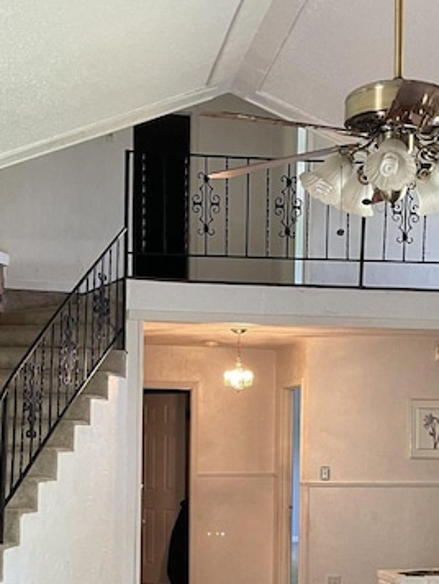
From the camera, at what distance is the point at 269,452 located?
9.49 m

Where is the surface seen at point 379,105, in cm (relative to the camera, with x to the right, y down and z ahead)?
(41, -46, 238)

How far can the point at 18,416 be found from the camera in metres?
6.35

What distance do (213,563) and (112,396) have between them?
11.0ft

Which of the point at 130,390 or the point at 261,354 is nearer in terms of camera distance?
the point at 130,390

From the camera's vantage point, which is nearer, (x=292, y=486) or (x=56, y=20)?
(x=56, y=20)

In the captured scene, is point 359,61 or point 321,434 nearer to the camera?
point 359,61

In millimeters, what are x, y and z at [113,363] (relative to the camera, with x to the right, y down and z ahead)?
(-813, 564, 6910)

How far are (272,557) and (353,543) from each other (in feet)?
4.28

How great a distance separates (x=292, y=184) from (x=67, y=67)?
4.49 m

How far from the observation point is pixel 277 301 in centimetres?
727

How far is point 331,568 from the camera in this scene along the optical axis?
823 cm

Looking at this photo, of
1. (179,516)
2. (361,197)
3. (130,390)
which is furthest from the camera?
(179,516)

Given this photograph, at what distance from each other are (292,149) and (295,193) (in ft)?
2.15

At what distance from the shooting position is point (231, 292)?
23.8 ft

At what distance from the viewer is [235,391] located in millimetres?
9589

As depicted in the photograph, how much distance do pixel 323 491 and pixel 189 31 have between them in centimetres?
491

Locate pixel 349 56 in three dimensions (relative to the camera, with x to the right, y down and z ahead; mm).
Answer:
(694, -1222, 5025)

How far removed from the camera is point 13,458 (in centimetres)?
580

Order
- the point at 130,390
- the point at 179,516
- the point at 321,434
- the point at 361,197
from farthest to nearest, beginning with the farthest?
1. the point at 179,516
2. the point at 321,434
3. the point at 130,390
4. the point at 361,197

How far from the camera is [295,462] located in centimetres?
913

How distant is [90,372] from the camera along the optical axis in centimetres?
640

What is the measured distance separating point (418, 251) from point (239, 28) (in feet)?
14.2
